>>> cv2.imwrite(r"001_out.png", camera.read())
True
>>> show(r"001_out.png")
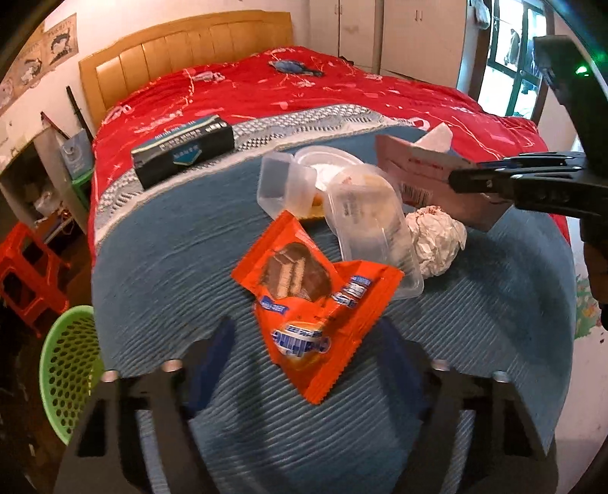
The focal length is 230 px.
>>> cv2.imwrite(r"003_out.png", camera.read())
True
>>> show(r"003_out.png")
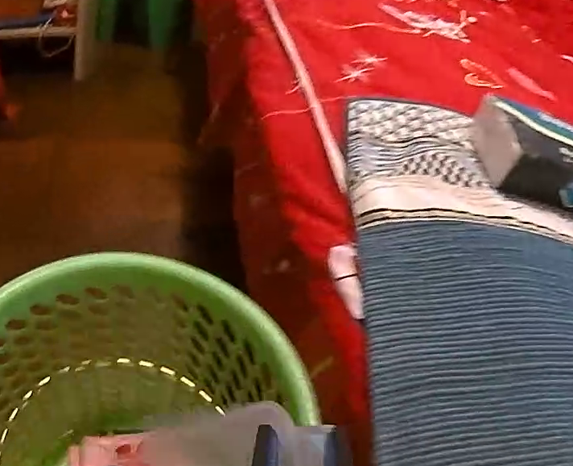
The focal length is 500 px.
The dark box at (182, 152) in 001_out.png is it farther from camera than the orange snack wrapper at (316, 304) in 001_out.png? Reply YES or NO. YES
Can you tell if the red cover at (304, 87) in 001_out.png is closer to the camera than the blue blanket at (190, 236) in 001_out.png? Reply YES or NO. NO
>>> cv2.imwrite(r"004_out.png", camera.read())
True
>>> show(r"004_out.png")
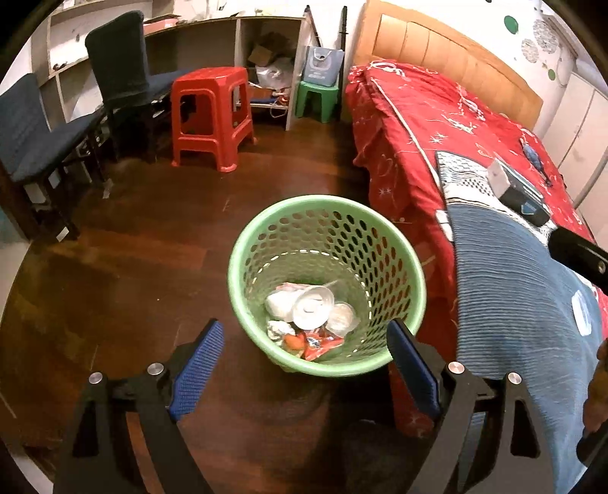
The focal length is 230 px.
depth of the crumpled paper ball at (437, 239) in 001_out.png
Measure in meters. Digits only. 0.154
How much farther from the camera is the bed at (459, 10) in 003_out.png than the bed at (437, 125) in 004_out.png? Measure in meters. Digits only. 0.452
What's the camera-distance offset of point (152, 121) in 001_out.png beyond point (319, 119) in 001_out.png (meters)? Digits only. 0.149
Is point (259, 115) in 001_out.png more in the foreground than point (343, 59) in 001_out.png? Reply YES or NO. YES
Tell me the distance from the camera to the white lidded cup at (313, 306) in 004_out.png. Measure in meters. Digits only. 0.468
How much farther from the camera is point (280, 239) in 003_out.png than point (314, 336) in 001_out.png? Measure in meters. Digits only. 0.383
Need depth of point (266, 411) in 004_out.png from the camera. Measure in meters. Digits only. 0.525
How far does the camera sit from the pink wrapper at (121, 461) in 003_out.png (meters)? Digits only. 0.438
